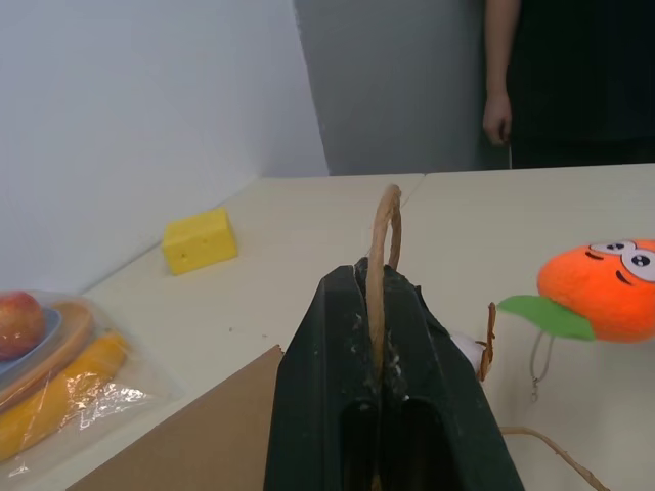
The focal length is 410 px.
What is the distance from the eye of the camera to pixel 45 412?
1.134 feet

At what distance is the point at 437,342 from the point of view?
0.067 metres

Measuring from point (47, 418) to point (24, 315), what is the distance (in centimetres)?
12.2

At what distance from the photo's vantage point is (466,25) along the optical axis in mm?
910

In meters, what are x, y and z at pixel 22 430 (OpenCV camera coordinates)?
(-0.257, 0.154, 0.335)

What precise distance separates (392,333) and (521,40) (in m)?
1.023

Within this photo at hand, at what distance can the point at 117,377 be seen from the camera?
15.17 inches

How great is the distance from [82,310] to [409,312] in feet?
1.573

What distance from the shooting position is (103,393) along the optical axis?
14.45 inches

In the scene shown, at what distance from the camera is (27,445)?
1.105 ft

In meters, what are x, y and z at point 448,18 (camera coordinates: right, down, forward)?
(0.275, -0.520, 0.909)

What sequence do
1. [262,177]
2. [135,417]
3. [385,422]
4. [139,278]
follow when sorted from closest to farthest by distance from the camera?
[385,422], [135,417], [139,278], [262,177]

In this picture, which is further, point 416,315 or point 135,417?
point 135,417

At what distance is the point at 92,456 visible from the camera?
0.326 meters

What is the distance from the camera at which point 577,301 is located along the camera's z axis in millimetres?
205

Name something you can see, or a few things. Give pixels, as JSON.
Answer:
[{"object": "person", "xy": [574, 82]}]

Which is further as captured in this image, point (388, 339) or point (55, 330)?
point (55, 330)
